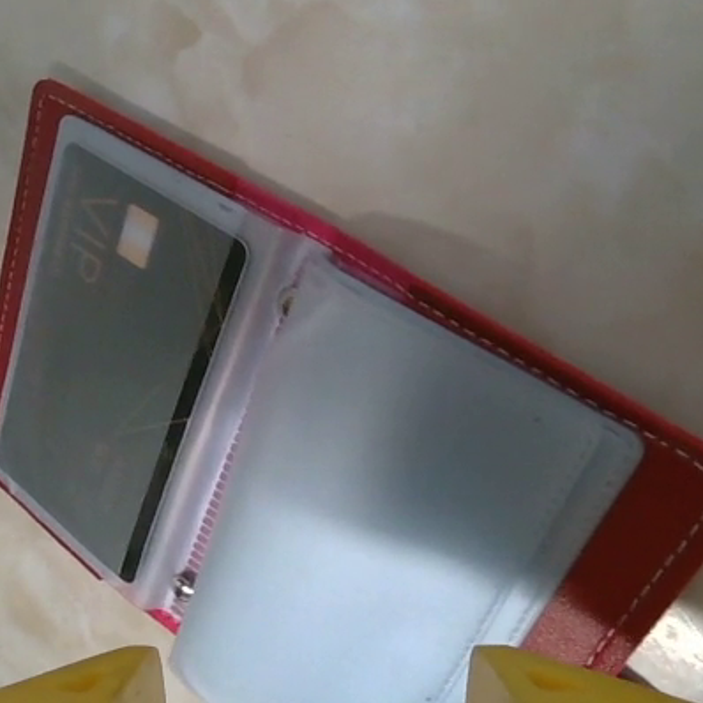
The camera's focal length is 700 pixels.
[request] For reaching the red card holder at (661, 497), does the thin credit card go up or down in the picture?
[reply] Down
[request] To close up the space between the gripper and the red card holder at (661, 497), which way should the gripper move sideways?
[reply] Right
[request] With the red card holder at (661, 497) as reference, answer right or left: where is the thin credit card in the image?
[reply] Left
